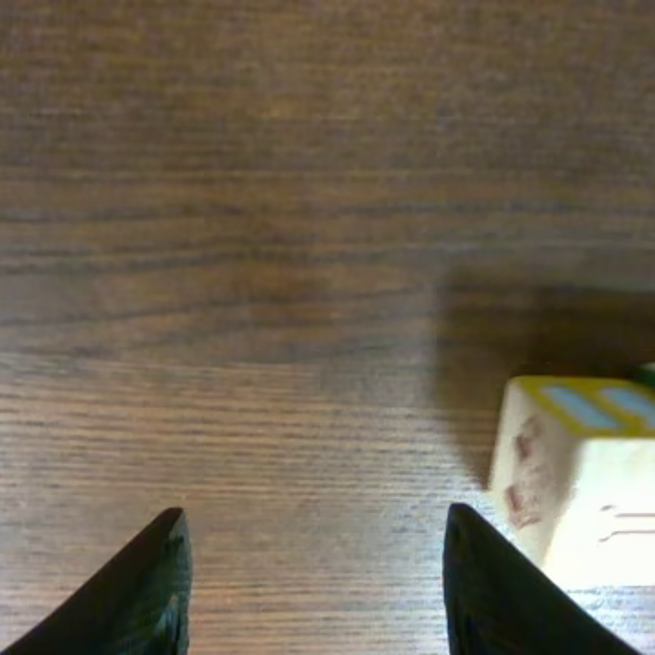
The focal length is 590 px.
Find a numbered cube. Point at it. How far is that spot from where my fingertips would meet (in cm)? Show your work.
Where the fingertips would meet: at (315, 538), depth ≈ 9.5 cm
Numbered cube: at (608, 455), depth ≈ 10.4 cm
Forward = object depth - fingertip depth = 10.4 - 9.5 = 0.9 cm
Right of the fingertips ≈ 5.2 cm
Down from the fingertips ≈ -1.1 cm
Distance = sqrt(forward^2 + right^2 + down^2) = sqrt(0.9^2 + 5.2^2 + (-1.1)^2) = 5.4 cm
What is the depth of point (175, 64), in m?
0.106
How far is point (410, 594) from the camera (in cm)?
14.3
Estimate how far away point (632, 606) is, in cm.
15.2
